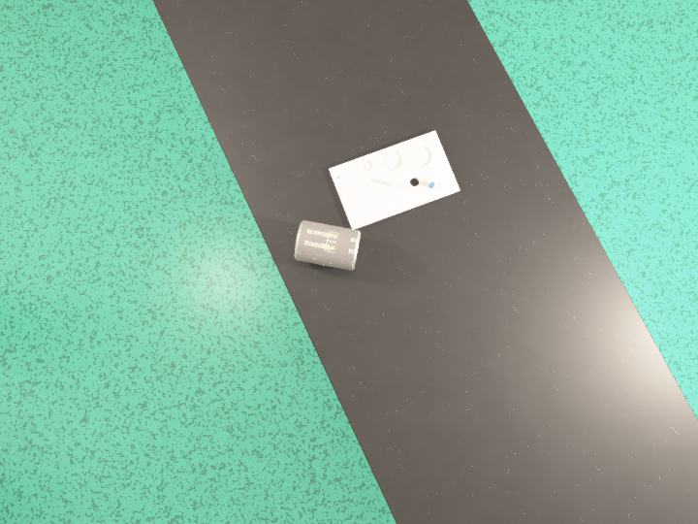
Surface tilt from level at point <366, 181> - 0°
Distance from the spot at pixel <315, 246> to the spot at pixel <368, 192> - 0.165 meters
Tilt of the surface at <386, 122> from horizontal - 0°
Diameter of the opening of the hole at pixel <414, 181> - 0.018 meters
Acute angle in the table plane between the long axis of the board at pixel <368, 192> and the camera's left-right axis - 21°
